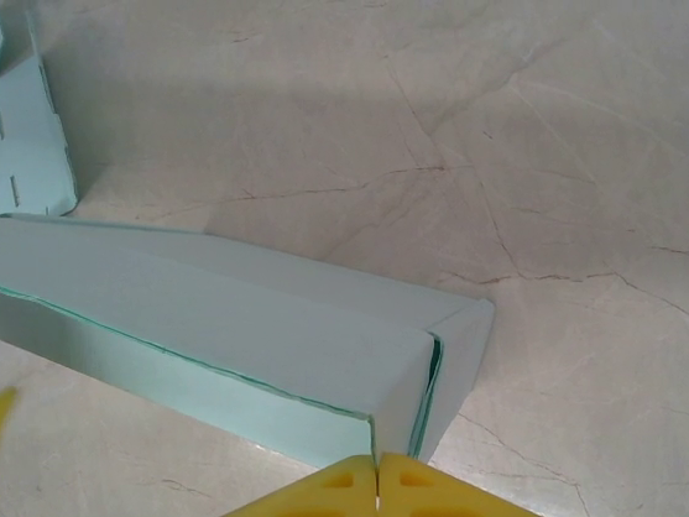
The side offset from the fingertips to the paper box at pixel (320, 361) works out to 1 cm to the left.
